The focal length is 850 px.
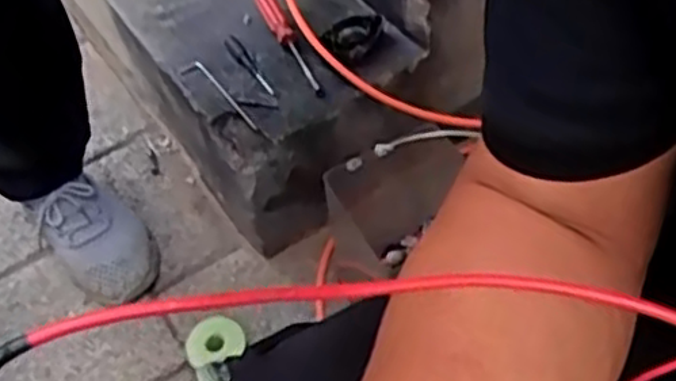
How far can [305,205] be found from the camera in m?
1.005

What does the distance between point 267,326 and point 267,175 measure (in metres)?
0.173

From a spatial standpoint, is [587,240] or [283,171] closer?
[587,240]

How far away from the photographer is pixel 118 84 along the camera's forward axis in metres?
1.226

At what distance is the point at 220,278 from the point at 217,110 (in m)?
0.206

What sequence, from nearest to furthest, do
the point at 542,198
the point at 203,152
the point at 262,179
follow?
the point at 542,198, the point at 262,179, the point at 203,152

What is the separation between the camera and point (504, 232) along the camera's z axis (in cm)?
34.9

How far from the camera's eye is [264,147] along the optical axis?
0.931 metres

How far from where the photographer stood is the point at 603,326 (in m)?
0.340

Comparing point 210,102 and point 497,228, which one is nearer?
point 497,228

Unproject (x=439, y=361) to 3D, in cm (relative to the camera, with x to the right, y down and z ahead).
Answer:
(3.5, 6.0, 29.9)

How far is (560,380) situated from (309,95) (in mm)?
656

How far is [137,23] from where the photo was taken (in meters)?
1.035

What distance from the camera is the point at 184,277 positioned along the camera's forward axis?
101.9cm

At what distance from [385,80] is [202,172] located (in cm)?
28.5

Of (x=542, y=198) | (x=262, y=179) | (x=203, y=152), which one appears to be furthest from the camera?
(x=203, y=152)

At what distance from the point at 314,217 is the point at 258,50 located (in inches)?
8.38

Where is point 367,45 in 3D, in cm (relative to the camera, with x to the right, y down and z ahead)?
(3.4, -16.3, 95.7)

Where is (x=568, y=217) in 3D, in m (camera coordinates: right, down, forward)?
(0.094, 0.011, 0.348)

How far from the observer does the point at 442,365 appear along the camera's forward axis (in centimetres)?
29.8

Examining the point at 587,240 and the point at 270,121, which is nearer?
the point at 587,240

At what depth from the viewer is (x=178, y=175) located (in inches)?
43.28

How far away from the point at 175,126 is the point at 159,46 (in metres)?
0.118
